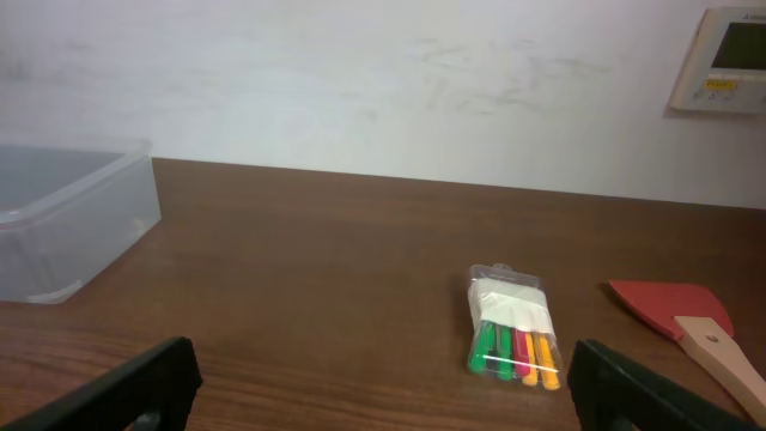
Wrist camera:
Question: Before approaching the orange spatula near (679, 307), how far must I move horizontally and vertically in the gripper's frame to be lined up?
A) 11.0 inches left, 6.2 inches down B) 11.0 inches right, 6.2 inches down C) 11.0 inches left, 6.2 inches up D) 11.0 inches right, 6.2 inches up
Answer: B)

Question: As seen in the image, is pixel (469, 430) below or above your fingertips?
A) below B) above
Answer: A)

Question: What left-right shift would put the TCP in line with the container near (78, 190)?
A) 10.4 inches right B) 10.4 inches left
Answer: B)

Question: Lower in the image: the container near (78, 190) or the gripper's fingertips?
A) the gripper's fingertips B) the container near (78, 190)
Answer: A)

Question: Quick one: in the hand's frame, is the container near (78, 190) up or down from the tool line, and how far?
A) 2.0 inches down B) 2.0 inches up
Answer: A)

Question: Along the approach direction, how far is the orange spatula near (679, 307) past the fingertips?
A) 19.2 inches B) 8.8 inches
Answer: B)

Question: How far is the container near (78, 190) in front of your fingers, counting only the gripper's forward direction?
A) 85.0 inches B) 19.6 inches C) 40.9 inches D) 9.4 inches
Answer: D)

